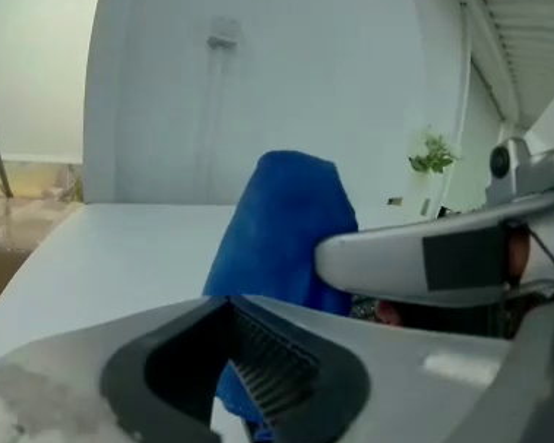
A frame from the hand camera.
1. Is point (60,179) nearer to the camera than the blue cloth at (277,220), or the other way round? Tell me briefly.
The closer one is the blue cloth at (277,220).
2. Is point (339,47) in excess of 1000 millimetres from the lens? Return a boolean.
false
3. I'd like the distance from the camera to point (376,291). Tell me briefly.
About 97 millimetres.
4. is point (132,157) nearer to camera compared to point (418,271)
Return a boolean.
false
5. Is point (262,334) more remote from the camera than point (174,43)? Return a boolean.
false
